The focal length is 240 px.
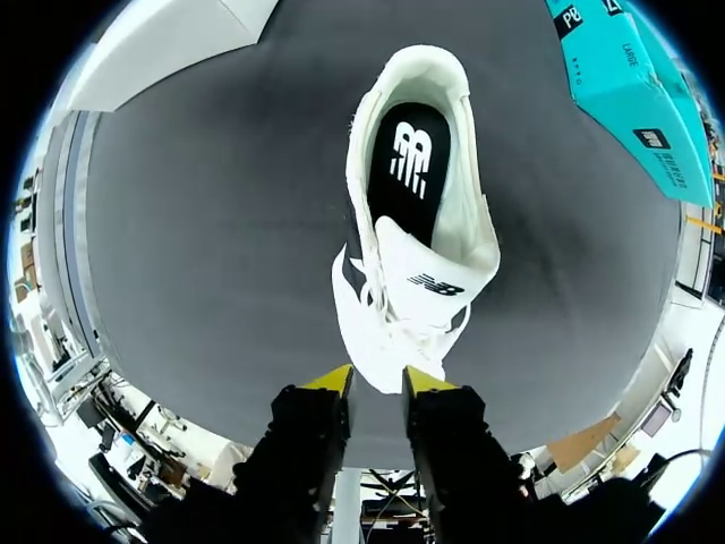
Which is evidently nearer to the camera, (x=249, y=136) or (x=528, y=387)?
(x=249, y=136)

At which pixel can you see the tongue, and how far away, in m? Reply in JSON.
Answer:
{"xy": [436, 282], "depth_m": 0.128}

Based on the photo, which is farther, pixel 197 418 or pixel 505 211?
pixel 197 418

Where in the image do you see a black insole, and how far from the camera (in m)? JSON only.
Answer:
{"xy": [408, 170], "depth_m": 0.169}

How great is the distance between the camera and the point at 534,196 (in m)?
0.21

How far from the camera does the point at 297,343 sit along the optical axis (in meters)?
0.26

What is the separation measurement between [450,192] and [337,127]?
0.12 m

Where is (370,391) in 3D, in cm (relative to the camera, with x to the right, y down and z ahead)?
(-1.1, 14.7, 28.7)

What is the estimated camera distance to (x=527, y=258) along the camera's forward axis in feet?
0.77

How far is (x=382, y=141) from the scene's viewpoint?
0.528 feet

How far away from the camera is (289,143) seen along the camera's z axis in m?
0.19

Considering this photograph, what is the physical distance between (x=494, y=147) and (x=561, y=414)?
54.3cm

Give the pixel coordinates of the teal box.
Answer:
(622, 79)

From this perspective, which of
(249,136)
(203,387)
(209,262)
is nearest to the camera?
(249,136)

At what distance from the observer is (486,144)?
0.19 m

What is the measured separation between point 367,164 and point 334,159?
0.07 meters

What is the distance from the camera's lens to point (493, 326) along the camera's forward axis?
0.26 m

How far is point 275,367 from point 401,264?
24.3 cm

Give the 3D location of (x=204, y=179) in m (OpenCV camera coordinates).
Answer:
(-0.197, -0.111, 0.197)

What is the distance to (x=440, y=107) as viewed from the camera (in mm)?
139
